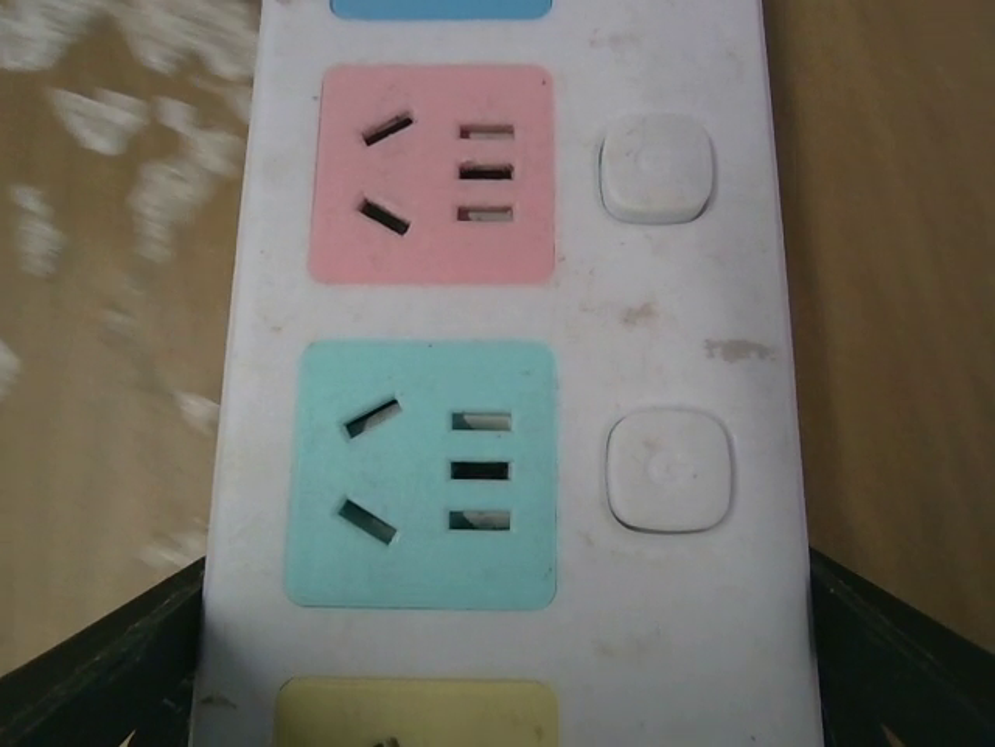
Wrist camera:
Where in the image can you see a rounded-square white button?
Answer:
(667, 470)
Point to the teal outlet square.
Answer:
(420, 475)
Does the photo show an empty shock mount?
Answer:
Nope.
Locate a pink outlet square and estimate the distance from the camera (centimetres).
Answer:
(436, 171), 8.1 centimetres
